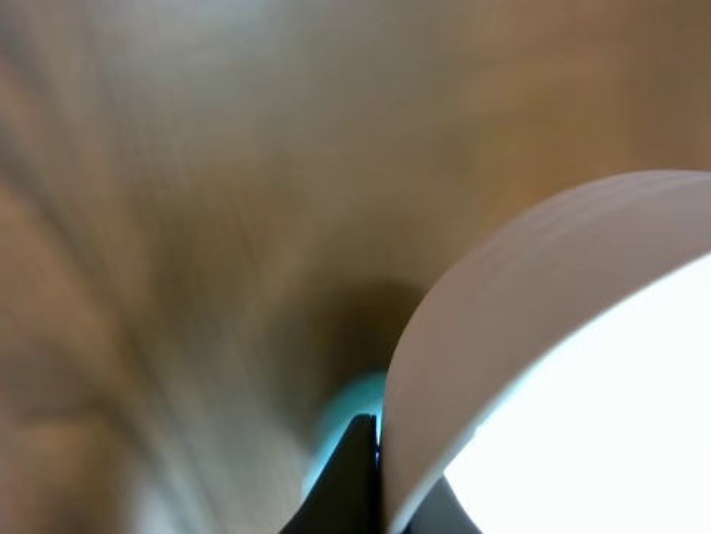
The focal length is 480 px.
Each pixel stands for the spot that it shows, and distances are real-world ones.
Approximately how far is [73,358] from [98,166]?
94mm

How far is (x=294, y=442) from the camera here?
0.929 ft

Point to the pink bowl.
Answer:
(624,341)

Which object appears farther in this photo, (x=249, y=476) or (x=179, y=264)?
(x=249, y=476)

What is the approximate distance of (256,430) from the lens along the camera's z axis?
27.5cm

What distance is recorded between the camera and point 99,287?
232mm

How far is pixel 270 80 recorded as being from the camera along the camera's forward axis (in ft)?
0.714

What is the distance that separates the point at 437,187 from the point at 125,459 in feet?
0.721

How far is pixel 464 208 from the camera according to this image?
0.849ft

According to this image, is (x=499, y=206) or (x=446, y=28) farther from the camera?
(x=499, y=206)

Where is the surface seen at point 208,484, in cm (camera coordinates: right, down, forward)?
(-8.4, 12.4, 28.0)

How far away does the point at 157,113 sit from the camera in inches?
8.38

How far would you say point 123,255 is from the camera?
23.0 cm

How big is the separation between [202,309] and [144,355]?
0.121 ft

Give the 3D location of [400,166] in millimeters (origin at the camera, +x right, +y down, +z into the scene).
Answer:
(23, -51, 244)

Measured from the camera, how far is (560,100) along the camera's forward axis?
249 mm

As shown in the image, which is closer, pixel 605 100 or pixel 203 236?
pixel 203 236

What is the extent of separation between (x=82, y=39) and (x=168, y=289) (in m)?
0.111
